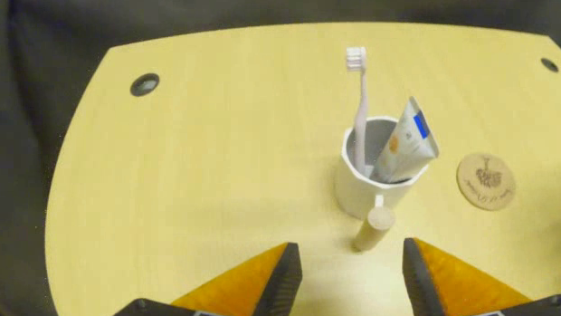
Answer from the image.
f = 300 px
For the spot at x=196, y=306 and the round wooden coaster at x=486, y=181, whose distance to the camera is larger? The round wooden coaster at x=486, y=181.
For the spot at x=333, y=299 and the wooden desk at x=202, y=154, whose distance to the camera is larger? The wooden desk at x=202, y=154.
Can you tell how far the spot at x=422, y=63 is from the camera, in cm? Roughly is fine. 46 cm.
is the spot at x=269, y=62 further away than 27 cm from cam Yes.
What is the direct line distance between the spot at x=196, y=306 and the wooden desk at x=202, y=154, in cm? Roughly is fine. 31 cm.
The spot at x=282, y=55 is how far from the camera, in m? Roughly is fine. 0.50 m.
